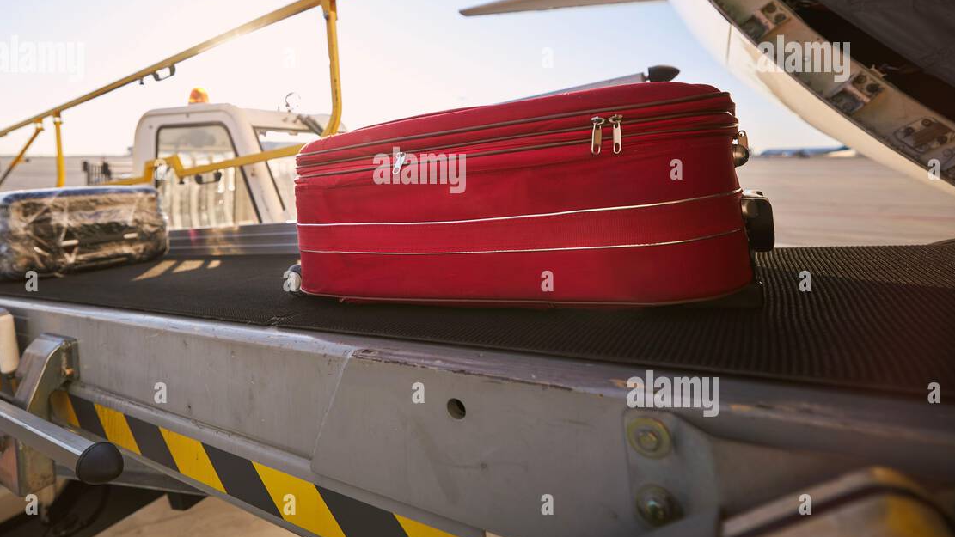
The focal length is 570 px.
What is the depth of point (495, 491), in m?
0.63
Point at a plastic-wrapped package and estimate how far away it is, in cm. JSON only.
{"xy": [55, 230], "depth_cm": 177.2}
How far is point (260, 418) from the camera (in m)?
0.83
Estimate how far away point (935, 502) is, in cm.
45.8
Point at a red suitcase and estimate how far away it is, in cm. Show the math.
Position in the image: (530, 204)
Edges: (299, 220), (738, 190)
Apparent size = √((738 - 299)² + (220 - 190)²) = 440 px
True size ≈ 65.5 cm
Distance = focal length · true size / apparent size = 570 · 65.5 / 440 = 84.9 cm
